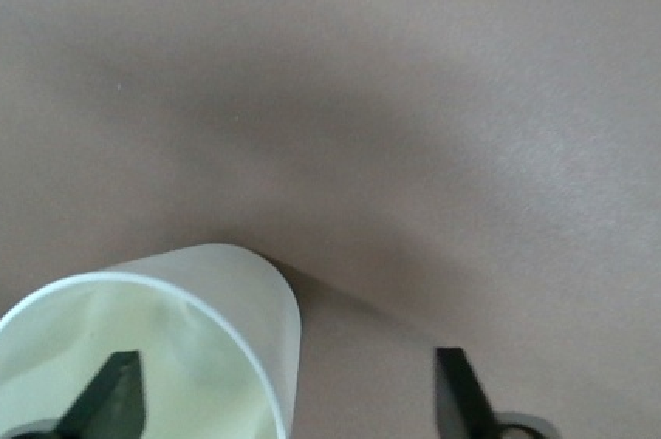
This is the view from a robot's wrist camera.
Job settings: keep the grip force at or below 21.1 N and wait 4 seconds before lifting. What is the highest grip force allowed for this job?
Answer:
The highest grip force allowed is 21.1 N.
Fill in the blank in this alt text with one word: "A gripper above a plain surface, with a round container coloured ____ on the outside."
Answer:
White
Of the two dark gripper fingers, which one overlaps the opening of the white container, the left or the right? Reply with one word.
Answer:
Left
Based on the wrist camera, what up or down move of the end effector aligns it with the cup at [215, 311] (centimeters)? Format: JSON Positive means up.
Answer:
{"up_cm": 3.0}
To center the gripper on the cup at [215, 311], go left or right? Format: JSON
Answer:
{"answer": "left"}
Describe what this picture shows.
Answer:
A white, round, hollow container with a pale inside is at the lower left, on a plain brownish-grey surface. Two dark gripper fingers reach in from the bottom edge, one of them in front of the container's opening. Soft shadows fall across the otherwise bare surface.
